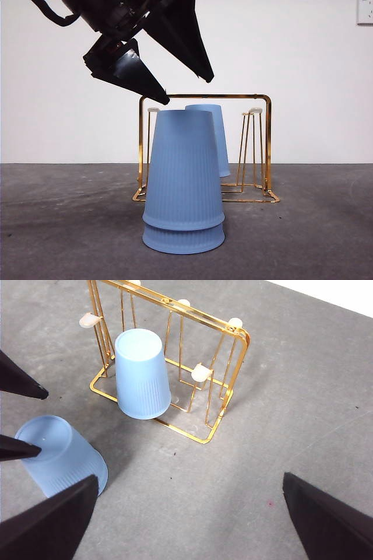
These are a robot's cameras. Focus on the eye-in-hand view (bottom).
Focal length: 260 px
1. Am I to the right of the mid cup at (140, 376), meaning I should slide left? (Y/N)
Y
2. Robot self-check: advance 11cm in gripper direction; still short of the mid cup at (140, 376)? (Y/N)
Y
